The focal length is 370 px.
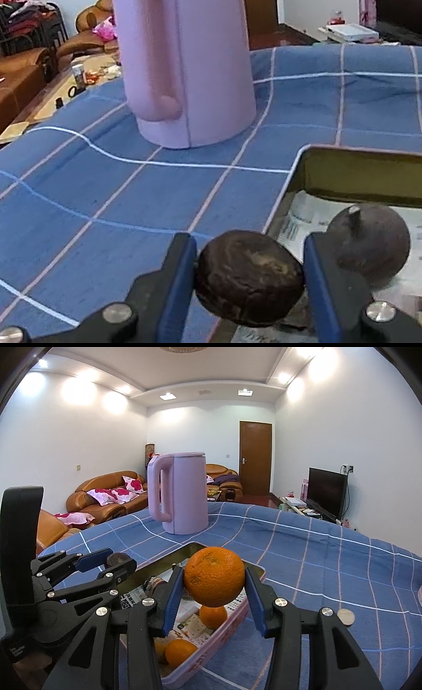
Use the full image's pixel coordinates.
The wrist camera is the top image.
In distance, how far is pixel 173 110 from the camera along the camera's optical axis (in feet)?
1.104

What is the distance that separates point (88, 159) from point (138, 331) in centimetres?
29.9

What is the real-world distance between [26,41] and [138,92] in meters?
3.770

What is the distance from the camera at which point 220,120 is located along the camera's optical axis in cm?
36.7

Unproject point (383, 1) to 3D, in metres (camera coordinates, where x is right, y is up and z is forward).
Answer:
(0.969, 0.966, 1.757)

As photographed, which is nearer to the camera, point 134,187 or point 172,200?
point 172,200

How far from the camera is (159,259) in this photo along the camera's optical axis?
237mm

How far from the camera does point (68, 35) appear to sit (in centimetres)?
384.3

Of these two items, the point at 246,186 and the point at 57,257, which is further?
the point at 246,186

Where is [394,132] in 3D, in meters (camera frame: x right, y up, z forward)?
(0.184, 0.037, 0.334)

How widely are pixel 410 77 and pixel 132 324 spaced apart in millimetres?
399

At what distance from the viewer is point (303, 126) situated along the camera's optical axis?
372mm

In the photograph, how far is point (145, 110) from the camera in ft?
0.983

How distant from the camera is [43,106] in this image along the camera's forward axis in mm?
1666

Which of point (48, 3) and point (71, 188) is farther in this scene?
point (48, 3)

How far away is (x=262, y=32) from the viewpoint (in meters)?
4.130

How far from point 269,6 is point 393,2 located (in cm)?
256.1
